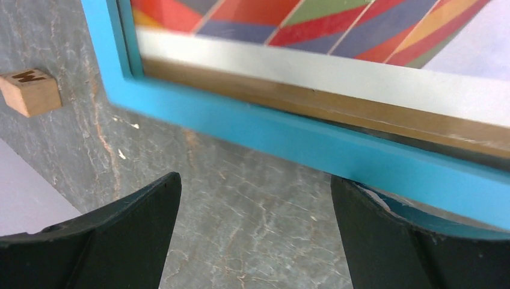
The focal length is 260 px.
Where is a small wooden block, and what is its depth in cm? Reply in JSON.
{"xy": [29, 87], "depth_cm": 21.8}
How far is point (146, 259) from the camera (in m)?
0.102
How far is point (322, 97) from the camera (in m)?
0.128
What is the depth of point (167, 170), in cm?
22.2
